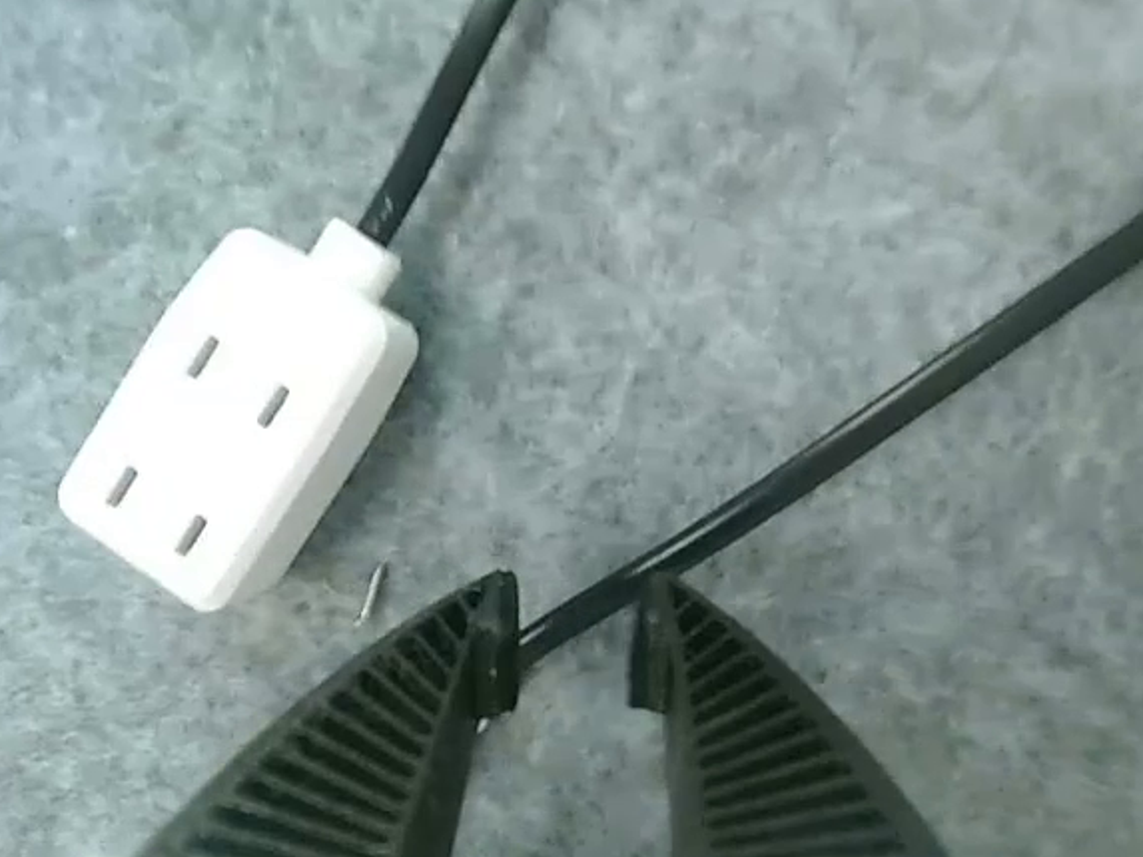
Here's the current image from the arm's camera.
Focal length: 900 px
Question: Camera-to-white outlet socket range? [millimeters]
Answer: 123

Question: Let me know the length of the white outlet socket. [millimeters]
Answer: 56

